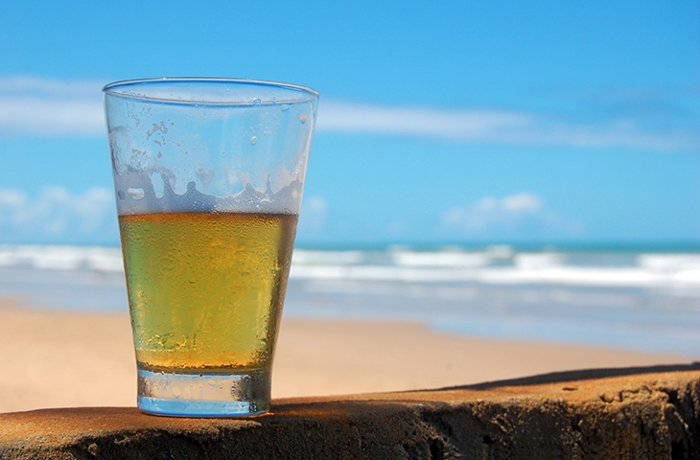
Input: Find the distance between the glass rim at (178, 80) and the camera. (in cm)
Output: 46.1
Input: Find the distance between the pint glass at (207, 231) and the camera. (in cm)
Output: 46.0
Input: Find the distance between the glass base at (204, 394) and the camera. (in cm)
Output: 45.6
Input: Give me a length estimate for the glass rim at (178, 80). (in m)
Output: 0.085
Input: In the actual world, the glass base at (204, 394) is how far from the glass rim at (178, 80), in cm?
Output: 12.1
